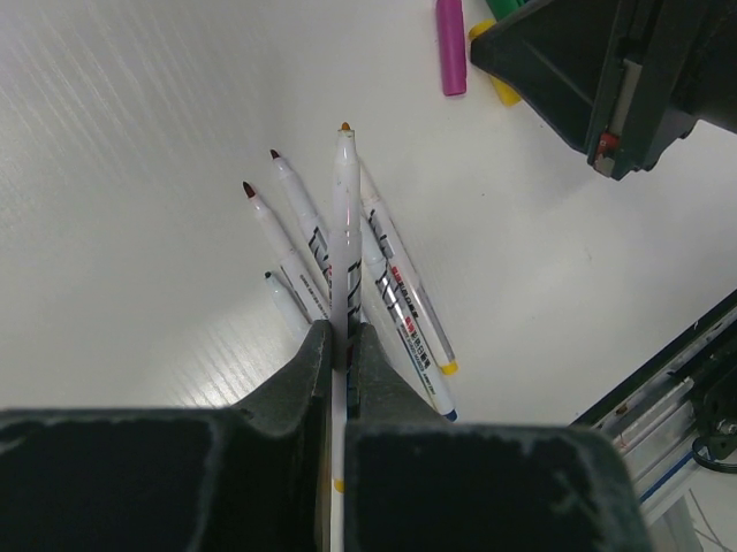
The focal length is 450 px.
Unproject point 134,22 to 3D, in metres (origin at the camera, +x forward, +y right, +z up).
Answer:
(0.166, -0.087, 0.096)

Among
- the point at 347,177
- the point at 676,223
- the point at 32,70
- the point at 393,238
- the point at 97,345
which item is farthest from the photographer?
the point at 676,223

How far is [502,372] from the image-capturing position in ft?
0.849

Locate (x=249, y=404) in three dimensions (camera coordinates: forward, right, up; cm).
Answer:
(8.1, -2.1, -2.3)

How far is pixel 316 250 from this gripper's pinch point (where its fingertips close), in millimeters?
65

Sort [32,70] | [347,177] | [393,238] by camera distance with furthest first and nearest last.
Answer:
[393,238]
[32,70]
[347,177]

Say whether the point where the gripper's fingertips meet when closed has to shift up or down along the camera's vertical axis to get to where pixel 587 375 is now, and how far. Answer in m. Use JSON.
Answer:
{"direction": "down", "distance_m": 0.043}

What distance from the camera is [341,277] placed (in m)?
0.131

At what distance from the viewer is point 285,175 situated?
19.3 centimetres

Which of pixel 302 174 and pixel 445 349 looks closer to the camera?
pixel 302 174

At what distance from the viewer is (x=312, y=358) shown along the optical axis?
4.26 inches

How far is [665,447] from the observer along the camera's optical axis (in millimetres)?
323

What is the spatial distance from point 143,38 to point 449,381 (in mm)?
210

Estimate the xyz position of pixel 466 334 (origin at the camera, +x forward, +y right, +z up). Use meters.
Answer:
(0.245, 0.054, -0.030)

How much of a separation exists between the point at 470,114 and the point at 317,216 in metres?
0.095

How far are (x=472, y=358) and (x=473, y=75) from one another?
0.147 meters

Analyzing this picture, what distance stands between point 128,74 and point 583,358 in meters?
0.283

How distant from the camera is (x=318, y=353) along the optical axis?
4.40 inches

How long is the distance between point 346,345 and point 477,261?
5.38 inches

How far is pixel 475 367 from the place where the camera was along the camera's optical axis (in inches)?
9.86

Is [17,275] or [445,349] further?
[445,349]

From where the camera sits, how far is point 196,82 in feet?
0.581

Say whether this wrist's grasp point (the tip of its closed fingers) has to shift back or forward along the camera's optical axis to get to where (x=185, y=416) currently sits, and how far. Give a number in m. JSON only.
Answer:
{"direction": "back", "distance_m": 0.114}

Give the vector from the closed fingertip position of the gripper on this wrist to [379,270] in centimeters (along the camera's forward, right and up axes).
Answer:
(6.4, 0.5, 2.3)

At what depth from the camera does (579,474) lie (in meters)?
0.031

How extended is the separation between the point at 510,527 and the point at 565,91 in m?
0.184

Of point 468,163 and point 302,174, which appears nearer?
point 302,174
